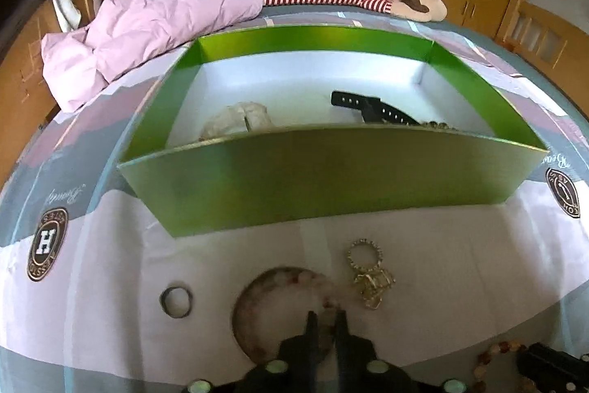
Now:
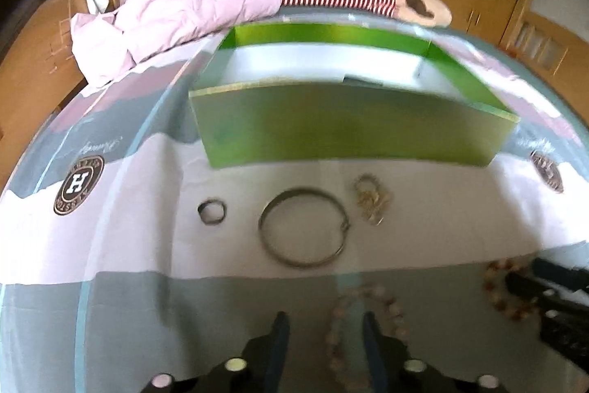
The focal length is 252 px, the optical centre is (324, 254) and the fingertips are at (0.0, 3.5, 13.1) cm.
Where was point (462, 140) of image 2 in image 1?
[475, 177]
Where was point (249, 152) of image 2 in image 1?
[214, 218]
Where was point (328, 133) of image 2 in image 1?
[311, 187]
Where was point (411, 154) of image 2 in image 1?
[414, 201]
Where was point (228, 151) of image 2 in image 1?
[188, 219]
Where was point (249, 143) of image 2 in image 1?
[214, 208]
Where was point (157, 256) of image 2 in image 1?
[126, 358]
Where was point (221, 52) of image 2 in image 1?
[181, 73]
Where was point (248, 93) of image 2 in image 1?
[207, 150]
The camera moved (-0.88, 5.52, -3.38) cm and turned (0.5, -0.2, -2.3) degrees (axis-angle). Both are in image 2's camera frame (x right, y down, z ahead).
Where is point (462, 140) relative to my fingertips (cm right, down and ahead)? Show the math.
In image 1: (475, 177)
Lens distortion: too large to triangulate
Estimated depth ≈ 18.3 cm
Right of the camera ≈ 12.3 cm
Down from the camera ≈ -10.2 cm
Offset = (right, down, depth) − fingertips = (12.3, -10.2, 18.3) − (0.0, 3.5, 13.1) = (12.3, -13.7, 5.2) cm
Between the fingers? no
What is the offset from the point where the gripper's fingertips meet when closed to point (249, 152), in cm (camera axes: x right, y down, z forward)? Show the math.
In image 1: (214, 218)
Lens distortion: too large to triangulate
Estimated depth ≈ 17.4 cm
Right of the camera ≈ -5.7 cm
Down from the camera ≈ -7.7 cm
Offset = (right, down, depth) − fingertips = (-5.7, -7.7, 17.4) − (0.0, 3.5, 13.1) = (-5.7, -11.2, 4.3) cm
Between the fingers? no
